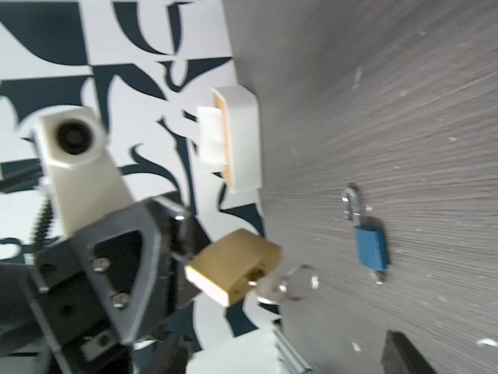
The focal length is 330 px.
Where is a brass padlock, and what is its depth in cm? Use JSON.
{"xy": [234, 264], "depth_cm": 14.0}
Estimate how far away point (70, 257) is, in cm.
18.1
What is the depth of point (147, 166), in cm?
69.9
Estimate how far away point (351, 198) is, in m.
0.35
